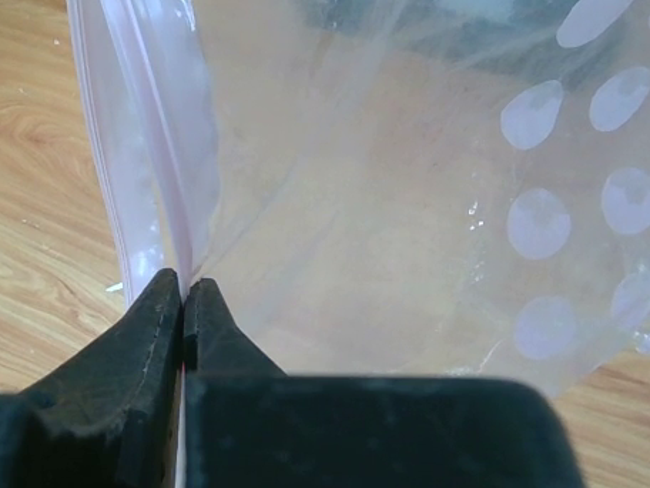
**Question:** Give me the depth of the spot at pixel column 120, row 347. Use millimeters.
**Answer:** 93mm.

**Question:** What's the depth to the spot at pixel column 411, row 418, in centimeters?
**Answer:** 3.5cm.

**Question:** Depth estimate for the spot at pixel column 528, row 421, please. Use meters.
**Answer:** 0.036m.

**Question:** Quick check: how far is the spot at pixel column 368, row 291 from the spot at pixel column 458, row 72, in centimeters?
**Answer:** 13.2cm.

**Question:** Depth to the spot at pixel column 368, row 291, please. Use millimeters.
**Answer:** 364mm.

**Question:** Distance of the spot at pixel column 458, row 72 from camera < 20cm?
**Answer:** No.

